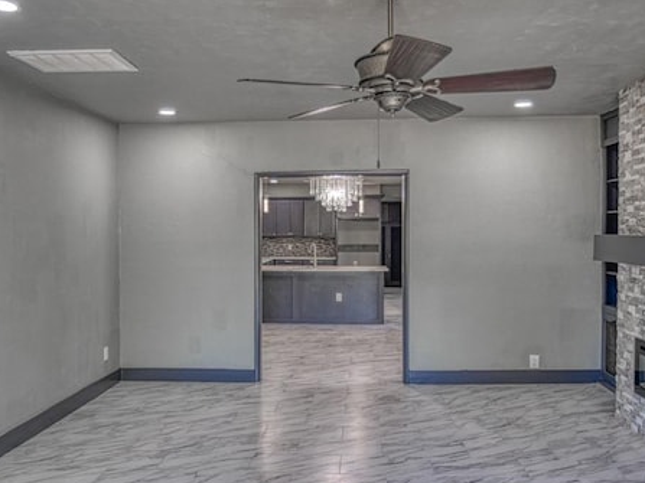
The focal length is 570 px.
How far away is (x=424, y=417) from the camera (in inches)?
180

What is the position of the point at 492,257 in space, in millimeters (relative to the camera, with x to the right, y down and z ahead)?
(1654, 153, 5510)

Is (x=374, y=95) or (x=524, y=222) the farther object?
(x=524, y=222)

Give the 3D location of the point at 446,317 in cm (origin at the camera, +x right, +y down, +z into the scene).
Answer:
(121, 75, 554)

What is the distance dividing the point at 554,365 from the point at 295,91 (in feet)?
11.8

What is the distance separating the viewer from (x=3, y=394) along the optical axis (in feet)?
12.5

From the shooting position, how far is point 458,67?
145 inches

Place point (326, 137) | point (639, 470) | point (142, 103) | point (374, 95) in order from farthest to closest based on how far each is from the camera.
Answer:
point (326, 137) > point (142, 103) > point (639, 470) > point (374, 95)

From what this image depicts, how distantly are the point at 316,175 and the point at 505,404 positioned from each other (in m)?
2.76

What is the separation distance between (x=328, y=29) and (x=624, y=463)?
10.7 ft

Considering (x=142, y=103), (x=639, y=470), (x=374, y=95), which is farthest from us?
(x=142, y=103)

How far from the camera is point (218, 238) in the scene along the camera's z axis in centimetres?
566

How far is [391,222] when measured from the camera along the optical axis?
1365cm

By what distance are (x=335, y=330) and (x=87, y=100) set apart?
5.05 m

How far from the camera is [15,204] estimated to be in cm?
397

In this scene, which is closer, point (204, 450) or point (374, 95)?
point (374, 95)

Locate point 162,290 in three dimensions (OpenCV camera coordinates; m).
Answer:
(-1.61, 0.49, 5.69)

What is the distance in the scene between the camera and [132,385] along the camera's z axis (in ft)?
18.2

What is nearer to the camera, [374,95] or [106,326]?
[374,95]

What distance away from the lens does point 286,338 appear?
7.97m

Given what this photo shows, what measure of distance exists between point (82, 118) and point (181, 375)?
262cm

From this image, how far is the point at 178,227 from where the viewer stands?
5681 mm

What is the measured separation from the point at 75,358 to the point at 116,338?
811mm
